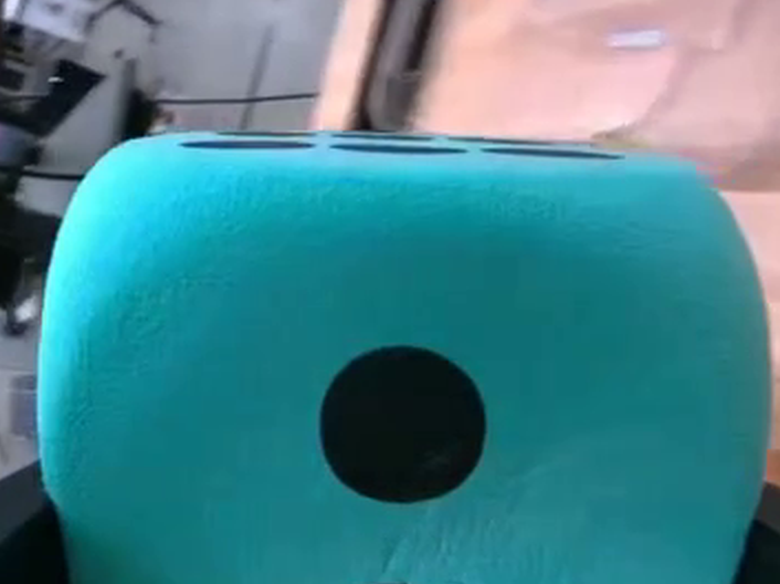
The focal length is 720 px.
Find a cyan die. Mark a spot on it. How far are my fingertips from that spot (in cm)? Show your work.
Where the fingertips would meet: pixel (377, 461), depth ≈ 10.9 cm
Cyan die: pixel (403, 423), depth ≈ 7.4 cm
Forward = object depth − fingertip depth = 7.4 − 10.9 = -3.5 cm
Right of the fingertips ≈ -0.1 cm
Down from the fingertips ≈ -1.0 cm
Total distance = √(forward² + right² + down²) = √((-3.5)² + (-0.1)² + (-1.0)²) = 3.6 cm
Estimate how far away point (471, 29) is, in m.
0.63
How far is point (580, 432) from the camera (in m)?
0.07
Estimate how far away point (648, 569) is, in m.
0.08
